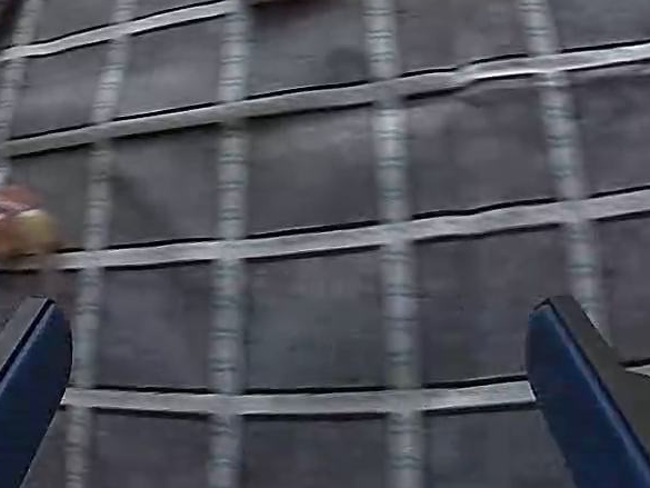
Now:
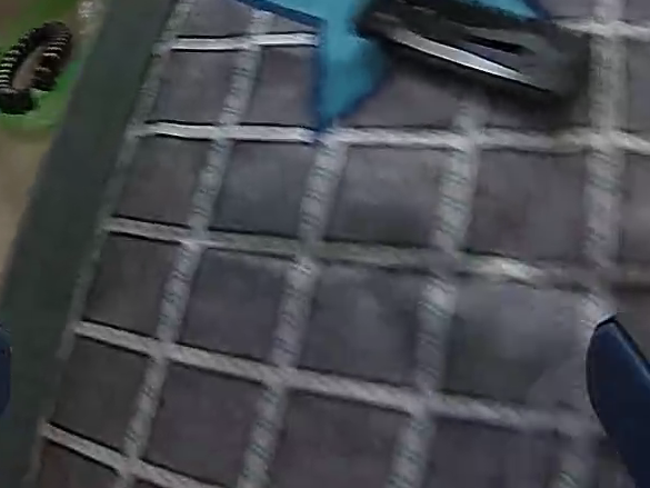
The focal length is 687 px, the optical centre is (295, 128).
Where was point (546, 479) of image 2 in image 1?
out of view
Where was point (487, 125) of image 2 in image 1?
out of view
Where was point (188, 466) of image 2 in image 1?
out of view
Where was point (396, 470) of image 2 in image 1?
out of view
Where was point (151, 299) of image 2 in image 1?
out of view
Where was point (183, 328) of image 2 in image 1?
out of view
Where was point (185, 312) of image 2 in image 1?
out of view
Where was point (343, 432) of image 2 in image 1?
out of view
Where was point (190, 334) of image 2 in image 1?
out of view
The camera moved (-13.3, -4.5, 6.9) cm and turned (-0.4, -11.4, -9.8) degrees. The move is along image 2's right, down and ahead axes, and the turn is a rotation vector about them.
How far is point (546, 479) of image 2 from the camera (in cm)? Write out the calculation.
In image 1: out of view, so can't triangulate
Depth by eye ≈ 14.3 cm
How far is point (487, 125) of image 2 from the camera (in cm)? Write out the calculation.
In image 1: out of view, so can't triangulate
Depth by eye ≈ 20.0 cm
